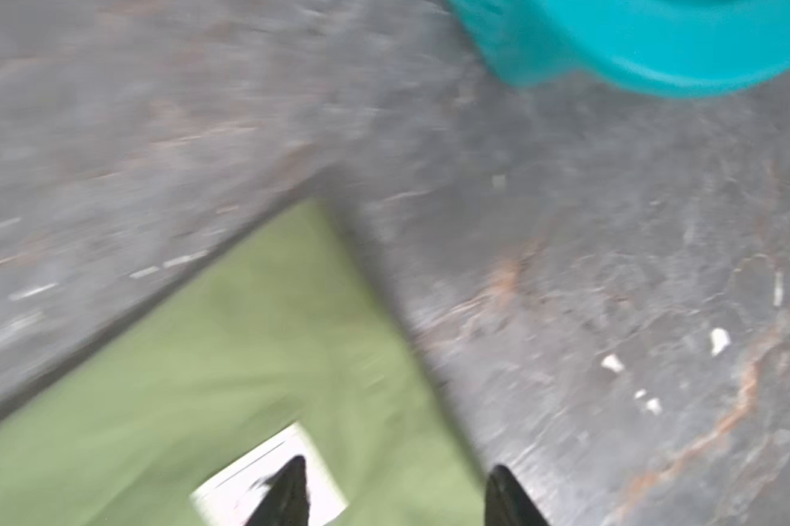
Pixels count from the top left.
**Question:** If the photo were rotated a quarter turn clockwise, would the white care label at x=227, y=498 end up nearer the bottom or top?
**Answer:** top

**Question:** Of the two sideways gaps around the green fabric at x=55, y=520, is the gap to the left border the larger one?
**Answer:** no

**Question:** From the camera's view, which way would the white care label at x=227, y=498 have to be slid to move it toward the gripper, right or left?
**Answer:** right

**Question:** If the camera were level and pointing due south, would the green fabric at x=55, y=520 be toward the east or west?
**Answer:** east

